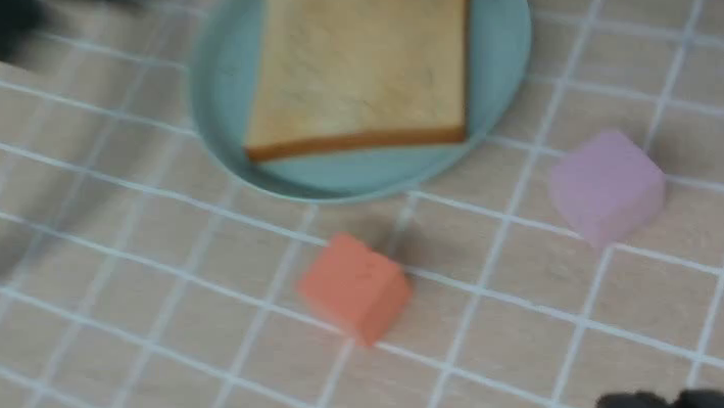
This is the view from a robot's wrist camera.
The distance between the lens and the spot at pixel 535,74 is 49 centimeters.
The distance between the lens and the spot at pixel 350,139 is 47 centimeters.
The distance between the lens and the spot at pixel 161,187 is 51 centimeters.
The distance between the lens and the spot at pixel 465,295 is 44 centimeters.
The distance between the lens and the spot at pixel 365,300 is 41 centimeters.
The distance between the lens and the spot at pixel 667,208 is 44 centimeters.
